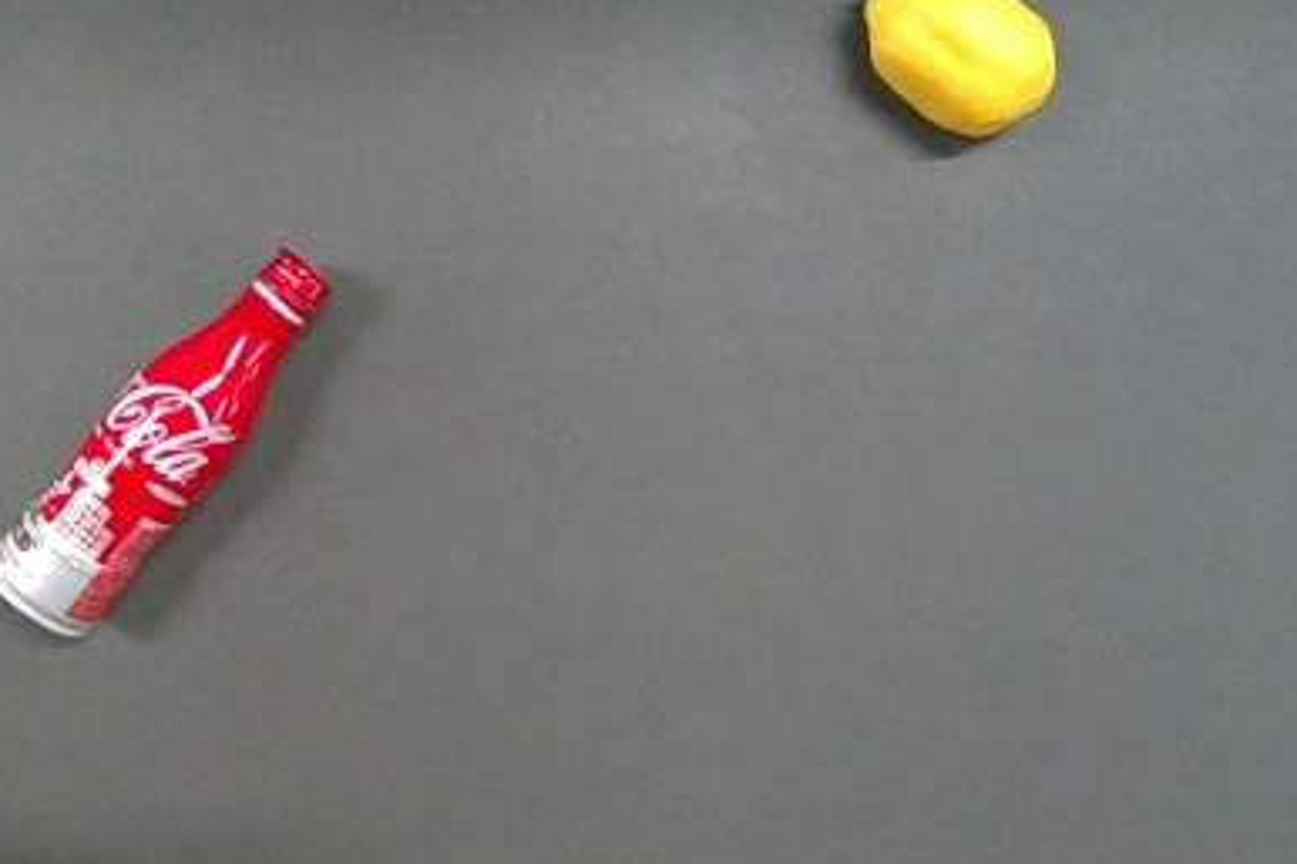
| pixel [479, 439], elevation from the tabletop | 0.0 inches |
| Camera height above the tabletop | 22.8 inches |
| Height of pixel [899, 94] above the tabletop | 0.6 inches |
